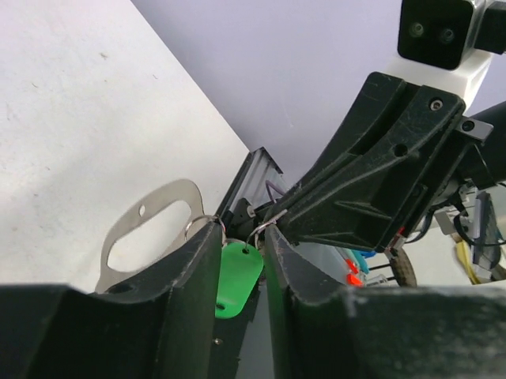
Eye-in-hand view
the silvery bottle-opener plate at pixel (149,229) lateral offset relative to the gripper	14.3 centimetres left.
the green plastic tag at pixel (237,272) separation from fingertips	4.0 centimetres.
forward gap from the gripper tips along the approach axis to the silvery bottle-opener plate at pixel (149,229)	15.8 centimetres.
